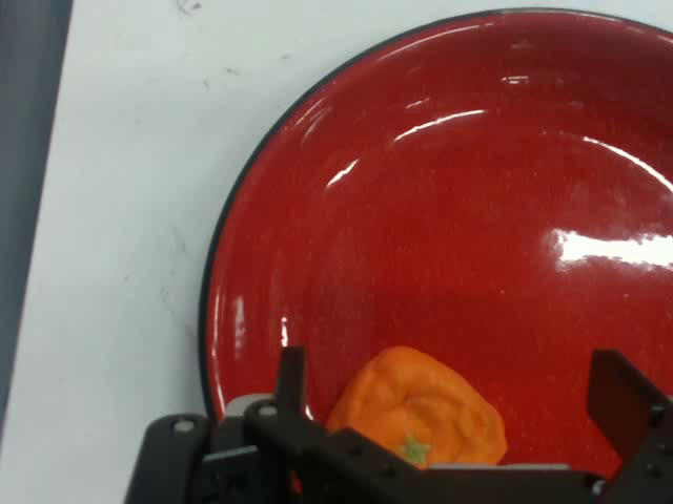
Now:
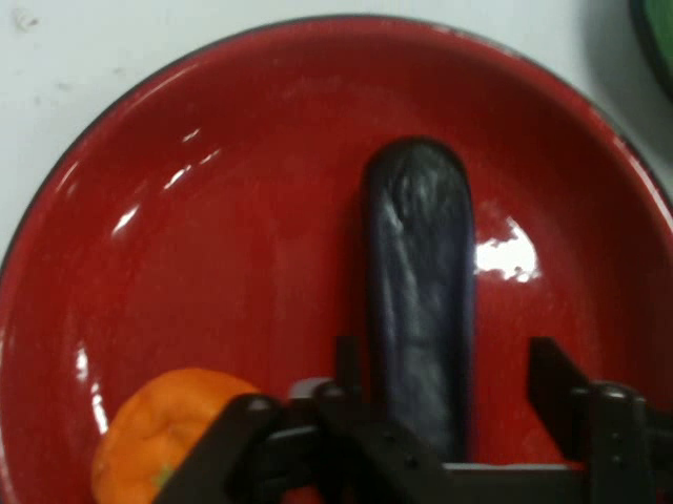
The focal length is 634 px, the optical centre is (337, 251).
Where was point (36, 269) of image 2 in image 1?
[241, 247]
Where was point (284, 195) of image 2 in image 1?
[461, 183]
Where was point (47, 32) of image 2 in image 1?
[212, 16]
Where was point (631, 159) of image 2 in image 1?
out of view
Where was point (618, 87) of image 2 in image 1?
out of view
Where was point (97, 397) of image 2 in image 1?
hidden
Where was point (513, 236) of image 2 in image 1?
out of view
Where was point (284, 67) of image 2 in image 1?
[469, 57]
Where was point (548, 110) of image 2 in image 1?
out of view
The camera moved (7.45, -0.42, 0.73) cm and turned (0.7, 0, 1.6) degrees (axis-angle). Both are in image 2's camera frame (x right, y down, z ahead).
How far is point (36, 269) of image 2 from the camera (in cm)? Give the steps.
Same point in image 1: (241, 247)
Lens distortion: small
Without the rotation = (241, 247) rotated by (-0.7, 0, -1.6) degrees = (241, 257)
Disparity in x = 241 - 36 = 205 px
Pixels from centre = 241 - 337 = -96 px
Depth = (focal length · move right - pixels from centre · move ahead) / disparity = (634 · 7.45 - (-96) · 0.73) / 205 = (4723.3 - (-70.08)) / 205 = 4793.38 / 205 = 23.4 cm
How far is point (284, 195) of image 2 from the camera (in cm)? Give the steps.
Same point in image 1: (461, 183)
Lens distortion: small
Without the rotation = (461, 183) rotated by (-0.7, 0, -1.6) degrees = (459, 187)
Disparity in x = 459 - 284 = 175 px
Pixels from centre = 459 - 337 = 122 px
Depth = (focal length · move right - pixels from centre · move ahead) / disparity = (634 · 7.45 - 122 · 0.73) / 175 = (4723.3 - 89.06) / 175 = 4634.24 / 175 = 26.5 cm
